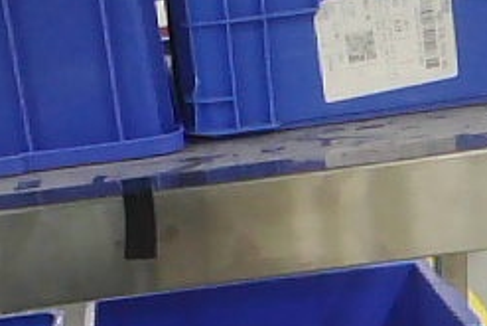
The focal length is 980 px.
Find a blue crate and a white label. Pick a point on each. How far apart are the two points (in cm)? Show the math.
Blue crate: pixel (245, 16), depth ≈ 69.7 cm
White label: pixel (383, 28), depth ≈ 70.7 cm
Difference across the image ≈ 9.9 cm
Depth difference = 70.7 − 69.7 = 1.0 cm
Total distance = √(difference across the image² + depth difference²) = √(9.9² + 1.0²) = 10.0 cm
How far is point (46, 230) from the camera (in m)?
0.542
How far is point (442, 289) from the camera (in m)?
1.299
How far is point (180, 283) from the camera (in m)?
0.556
